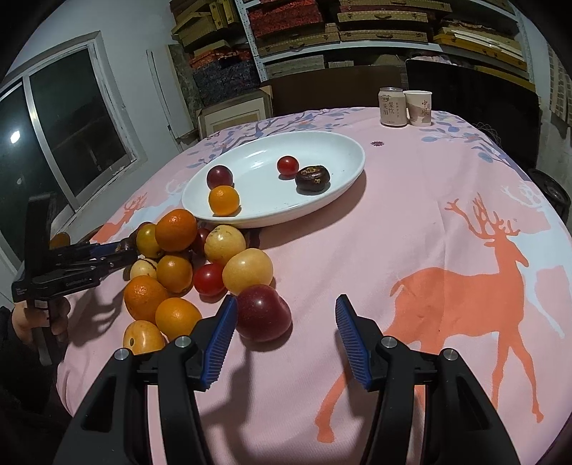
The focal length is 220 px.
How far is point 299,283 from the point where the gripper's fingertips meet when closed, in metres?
0.048

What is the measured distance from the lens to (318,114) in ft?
1.829

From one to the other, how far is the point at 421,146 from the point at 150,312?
0.446 m

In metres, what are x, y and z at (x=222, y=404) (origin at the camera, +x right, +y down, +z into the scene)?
(-0.043, 0.107, 0.113)

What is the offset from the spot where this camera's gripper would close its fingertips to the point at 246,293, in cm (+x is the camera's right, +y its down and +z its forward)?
(-2.8, -0.5, 0.8)

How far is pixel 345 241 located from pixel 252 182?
0.182 metres

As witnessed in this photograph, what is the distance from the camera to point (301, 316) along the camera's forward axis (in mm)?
152

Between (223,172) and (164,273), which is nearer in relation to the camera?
(164,273)

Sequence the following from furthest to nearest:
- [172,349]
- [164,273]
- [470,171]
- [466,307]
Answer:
[470,171] > [164,273] > [466,307] > [172,349]

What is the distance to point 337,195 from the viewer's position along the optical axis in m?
0.210

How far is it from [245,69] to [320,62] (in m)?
0.557

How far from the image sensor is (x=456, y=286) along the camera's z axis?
13.1 centimetres

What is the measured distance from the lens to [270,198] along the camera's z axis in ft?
0.885

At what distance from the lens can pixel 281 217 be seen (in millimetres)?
200

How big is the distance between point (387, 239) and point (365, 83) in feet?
4.217

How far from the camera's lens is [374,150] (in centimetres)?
32.8

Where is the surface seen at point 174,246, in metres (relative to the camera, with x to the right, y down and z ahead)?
(-0.108, 0.002, 0.192)

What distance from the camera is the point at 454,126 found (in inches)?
13.89

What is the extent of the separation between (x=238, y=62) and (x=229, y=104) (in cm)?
38.8

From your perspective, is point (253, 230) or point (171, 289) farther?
point (253, 230)

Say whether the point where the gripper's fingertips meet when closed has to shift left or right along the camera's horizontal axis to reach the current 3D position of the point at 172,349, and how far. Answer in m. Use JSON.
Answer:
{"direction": "left", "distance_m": 0.044}

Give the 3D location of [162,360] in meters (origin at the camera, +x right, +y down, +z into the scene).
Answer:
(-0.045, 0.041, 0.061)

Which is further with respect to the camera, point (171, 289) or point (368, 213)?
point (368, 213)

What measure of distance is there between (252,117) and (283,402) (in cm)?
154.6

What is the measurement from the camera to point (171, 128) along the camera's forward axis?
1.315 m

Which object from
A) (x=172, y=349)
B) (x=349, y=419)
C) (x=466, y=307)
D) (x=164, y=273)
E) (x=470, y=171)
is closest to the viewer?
(x=172, y=349)

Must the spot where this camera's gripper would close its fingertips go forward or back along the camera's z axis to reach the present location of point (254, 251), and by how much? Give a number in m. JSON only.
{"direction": "forward", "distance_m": 0.036}
